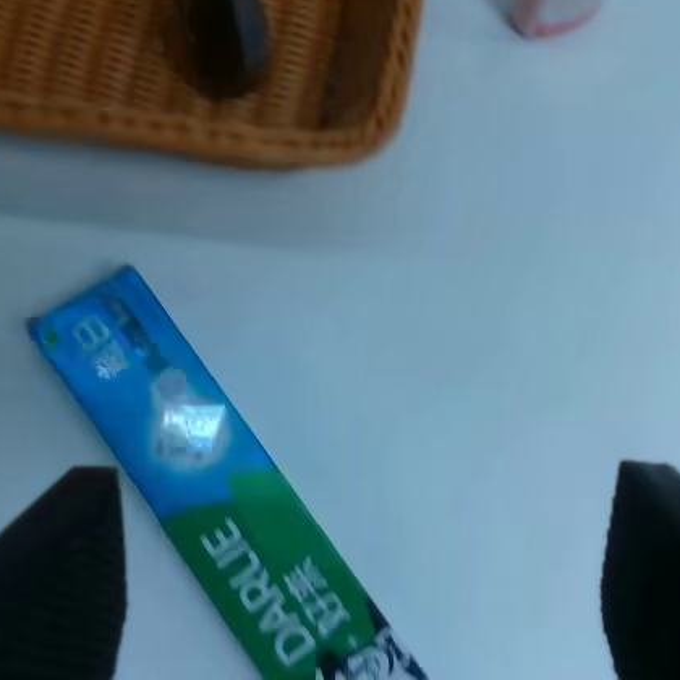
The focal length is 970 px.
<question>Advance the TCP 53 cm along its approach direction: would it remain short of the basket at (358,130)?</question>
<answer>No</answer>
